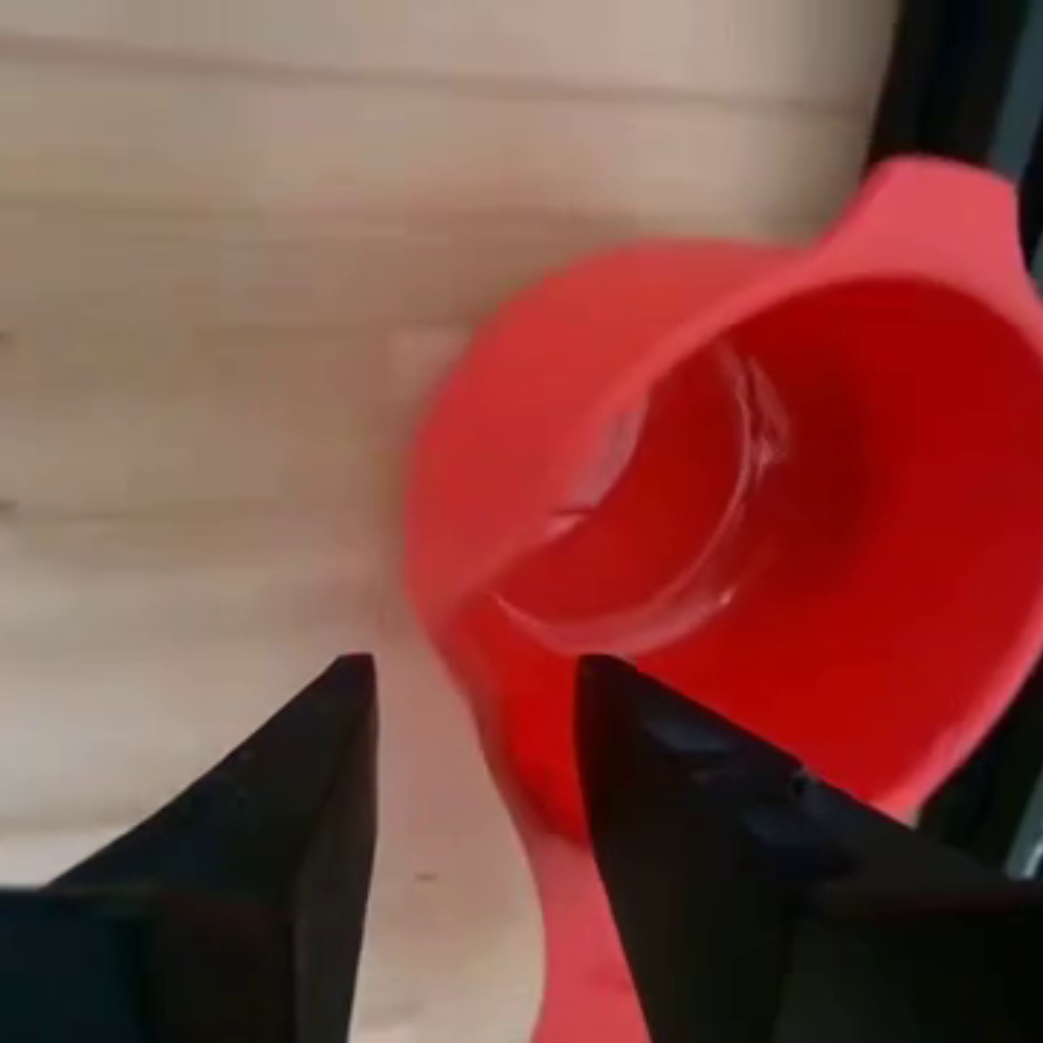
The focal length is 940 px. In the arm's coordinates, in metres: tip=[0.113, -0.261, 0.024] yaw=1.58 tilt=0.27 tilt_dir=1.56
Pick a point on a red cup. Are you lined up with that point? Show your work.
Red cup: at (748, 488)
Going straight down, the gripper lands at: (428, 600)
Error right in the image ≈ 0.050 m
Error up in the image ≈ 0.012 m
Image right, in the arm's axes = (cos(yaw), sin(yaw)) = (cos(1.58), sin(1.58)) = (-0.009, 1.000)
Image up, in the arm's axes = (-sin(yaw), cos(yaw)) = (-1.000, -0.009)
Move = error right * image right + error up * image up = 0.050 * (-0.009, 1.000) + 0.012 * (-1.000, -0.009) = (-0.012, 0.050) m
New position = tip + move = (0.113, -0.261) + (-0.012, 0.050) = (0.101, -0.211) m
Distance to move = sqrt((-0.012)^2 + 0.050^2) = 0.051 m
Lined up (within 0.02 m)? 0.051 >= 0.02, so no
